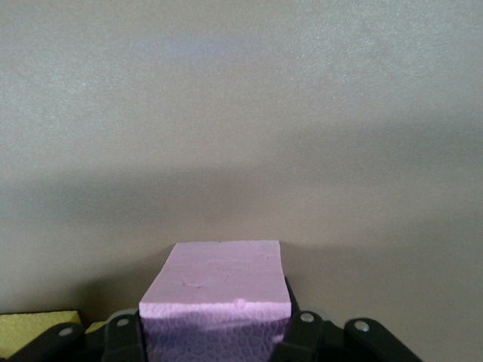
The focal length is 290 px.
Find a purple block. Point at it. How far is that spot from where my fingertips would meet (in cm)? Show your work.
Where the fingertips would meet: at (224, 288), depth ≈ 16.4 cm
Purple block: at (216, 305), depth ≈ 10.9 cm
Ahead = object depth − fingertip depth = 10.9 − 16.4 = -5.5 cm
Right of the fingertips ≈ 0.1 cm
Down from the fingertips ≈ -1.4 cm
Distance = √(ahead² + right² + down²) = √((-5.5)² + 0.1² + (-1.4)²) = 5.7 cm
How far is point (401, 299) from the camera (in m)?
0.173
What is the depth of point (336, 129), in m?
0.152
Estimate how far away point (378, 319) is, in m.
0.176
